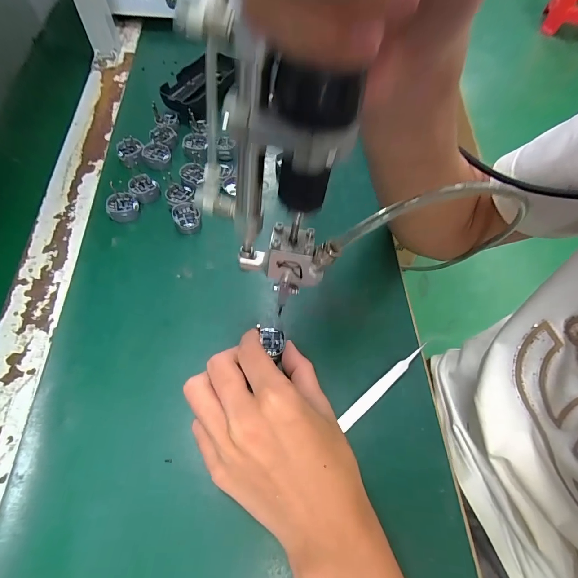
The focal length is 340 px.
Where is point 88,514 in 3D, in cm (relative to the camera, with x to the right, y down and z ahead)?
(-13.1, 14.7, 20.2)

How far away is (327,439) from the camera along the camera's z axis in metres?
0.182

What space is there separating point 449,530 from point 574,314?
18.9 centimetres

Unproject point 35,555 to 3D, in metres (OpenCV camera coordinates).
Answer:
(-0.152, 0.160, 0.182)

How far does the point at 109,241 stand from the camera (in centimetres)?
32.0

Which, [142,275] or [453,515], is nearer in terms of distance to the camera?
[453,515]

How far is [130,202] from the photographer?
1.101 feet

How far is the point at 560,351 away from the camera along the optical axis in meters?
0.272

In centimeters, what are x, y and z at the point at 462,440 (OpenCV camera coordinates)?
(19.0, 16.9, 35.2)

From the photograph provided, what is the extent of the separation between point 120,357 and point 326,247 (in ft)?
0.613

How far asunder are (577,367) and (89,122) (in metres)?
0.551

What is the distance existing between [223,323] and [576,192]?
26.9cm

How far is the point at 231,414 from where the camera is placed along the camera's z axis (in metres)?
0.176

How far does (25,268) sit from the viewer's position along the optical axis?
298mm

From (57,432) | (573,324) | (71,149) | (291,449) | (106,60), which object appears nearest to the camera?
(291,449)

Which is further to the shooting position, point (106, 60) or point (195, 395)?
point (106, 60)

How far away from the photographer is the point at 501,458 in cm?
30.8

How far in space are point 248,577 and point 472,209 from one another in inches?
12.86

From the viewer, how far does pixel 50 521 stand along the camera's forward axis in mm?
193

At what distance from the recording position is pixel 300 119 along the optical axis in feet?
0.438

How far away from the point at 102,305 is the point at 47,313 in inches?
1.70

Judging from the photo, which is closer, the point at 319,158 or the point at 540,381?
the point at 319,158

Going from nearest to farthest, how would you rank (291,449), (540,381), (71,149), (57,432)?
(291,449), (57,432), (540,381), (71,149)
